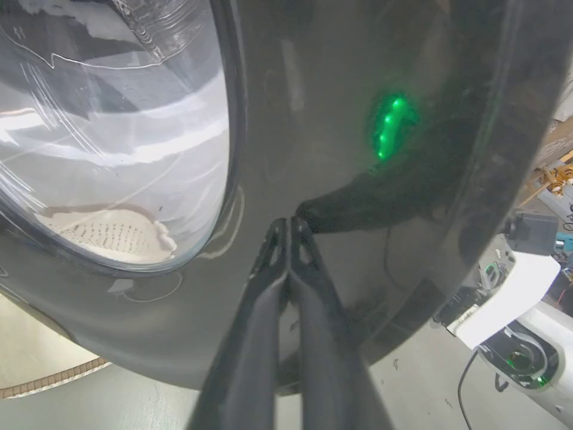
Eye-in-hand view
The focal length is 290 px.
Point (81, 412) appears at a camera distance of 437 millimetres.
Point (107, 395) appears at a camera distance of 473 millimetres.
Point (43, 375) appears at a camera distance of 437 millimetres.
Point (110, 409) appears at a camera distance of 461 millimetres.
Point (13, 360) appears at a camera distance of 427 millimetres.
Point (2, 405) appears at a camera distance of 392 millimetres.
